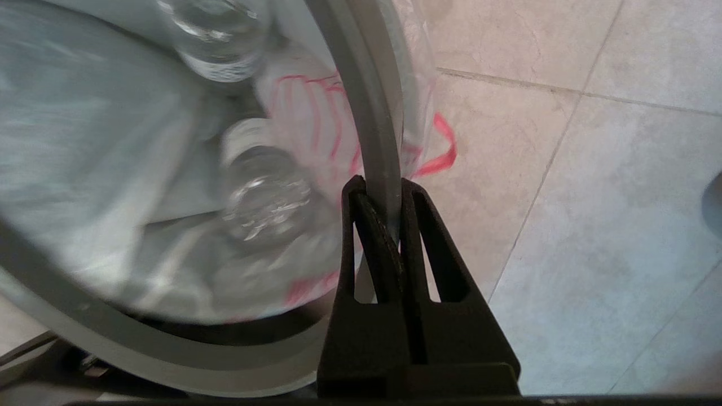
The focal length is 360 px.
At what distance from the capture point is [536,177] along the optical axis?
0.464 metres

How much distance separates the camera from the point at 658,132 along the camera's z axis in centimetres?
42.7

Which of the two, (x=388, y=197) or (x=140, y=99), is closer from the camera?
(x=388, y=197)

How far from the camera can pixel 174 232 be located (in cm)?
22.7

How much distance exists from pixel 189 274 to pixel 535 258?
479 mm

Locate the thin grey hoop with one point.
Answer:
(369, 101)

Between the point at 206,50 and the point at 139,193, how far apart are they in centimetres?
9.7

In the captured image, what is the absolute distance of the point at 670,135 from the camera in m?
0.429

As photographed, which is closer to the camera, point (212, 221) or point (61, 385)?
point (212, 221)

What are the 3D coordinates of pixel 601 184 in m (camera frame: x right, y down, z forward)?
(0.309, -0.026, 0.465)

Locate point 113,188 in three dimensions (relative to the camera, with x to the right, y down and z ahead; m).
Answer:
(-0.152, -0.010, 0.217)

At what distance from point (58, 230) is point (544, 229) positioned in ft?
1.723

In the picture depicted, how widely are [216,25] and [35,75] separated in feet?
0.313

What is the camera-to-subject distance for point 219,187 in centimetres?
23.8

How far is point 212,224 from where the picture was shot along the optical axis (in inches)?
9.13

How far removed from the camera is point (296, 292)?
211 millimetres

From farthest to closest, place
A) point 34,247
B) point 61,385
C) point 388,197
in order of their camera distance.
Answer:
point 61,385 → point 34,247 → point 388,197

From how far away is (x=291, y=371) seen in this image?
0.174 meters
